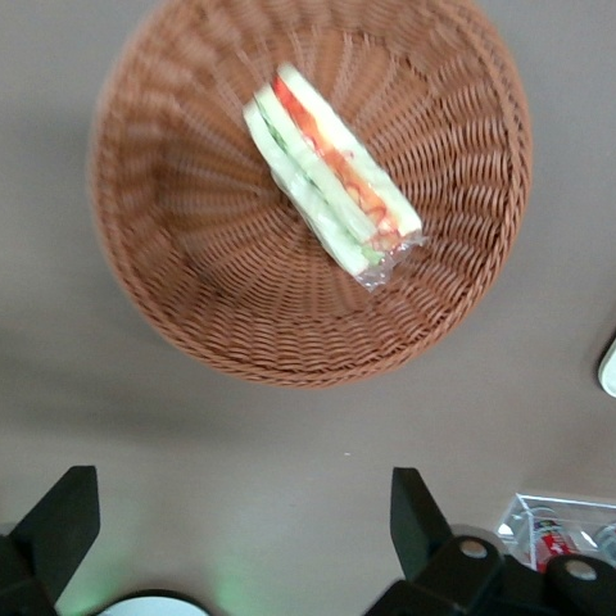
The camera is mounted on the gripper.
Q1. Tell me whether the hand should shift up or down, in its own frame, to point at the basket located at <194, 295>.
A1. Up

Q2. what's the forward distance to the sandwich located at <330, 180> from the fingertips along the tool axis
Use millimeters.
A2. 142 mm

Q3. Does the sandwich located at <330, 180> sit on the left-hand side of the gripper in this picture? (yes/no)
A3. No

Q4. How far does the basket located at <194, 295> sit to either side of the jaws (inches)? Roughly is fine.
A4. 2 in left

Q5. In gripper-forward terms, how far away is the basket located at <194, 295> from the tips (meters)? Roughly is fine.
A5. 0.23 m

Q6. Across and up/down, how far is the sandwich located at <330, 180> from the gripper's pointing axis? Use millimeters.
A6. 39 mm right, 108 mm up

